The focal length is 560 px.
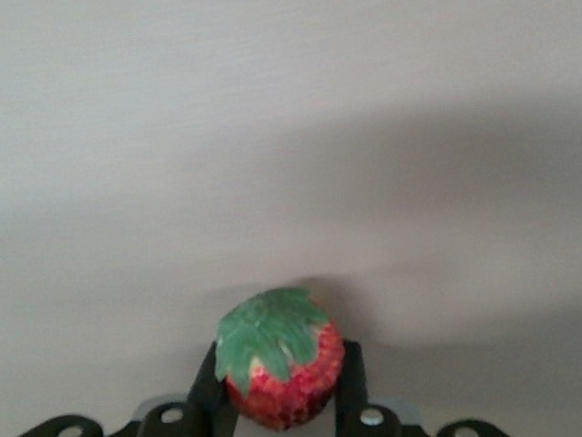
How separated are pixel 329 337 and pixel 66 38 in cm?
10.9

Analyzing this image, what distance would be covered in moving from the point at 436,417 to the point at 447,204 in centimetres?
6.1

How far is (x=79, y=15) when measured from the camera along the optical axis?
0.503 ft

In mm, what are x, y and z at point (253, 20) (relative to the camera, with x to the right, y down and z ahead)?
(-10, -53, 146)

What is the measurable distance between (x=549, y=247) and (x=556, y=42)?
0.05 m

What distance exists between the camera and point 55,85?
0.16 m

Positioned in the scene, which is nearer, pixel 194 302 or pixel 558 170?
pixel 558 170

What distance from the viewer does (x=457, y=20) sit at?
13.7 cm

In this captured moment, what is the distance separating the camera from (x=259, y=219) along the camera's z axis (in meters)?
0.16

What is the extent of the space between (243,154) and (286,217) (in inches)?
0.83

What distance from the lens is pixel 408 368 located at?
15.8 centimetres

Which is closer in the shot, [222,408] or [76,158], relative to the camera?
[222,408]

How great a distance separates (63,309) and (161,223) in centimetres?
4.2

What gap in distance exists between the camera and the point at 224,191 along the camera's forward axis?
15.7cm

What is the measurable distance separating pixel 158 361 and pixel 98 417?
28 millimetres

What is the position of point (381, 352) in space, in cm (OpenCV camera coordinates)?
(2.6, 3.7, 15.8)

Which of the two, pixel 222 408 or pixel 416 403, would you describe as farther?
pixel 416 403

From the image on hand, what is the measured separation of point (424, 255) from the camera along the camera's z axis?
0.15 m

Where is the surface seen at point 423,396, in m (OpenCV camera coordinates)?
(0.037, 0.050, 0.159)

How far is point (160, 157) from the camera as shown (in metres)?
0.16

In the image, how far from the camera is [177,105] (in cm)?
15.5
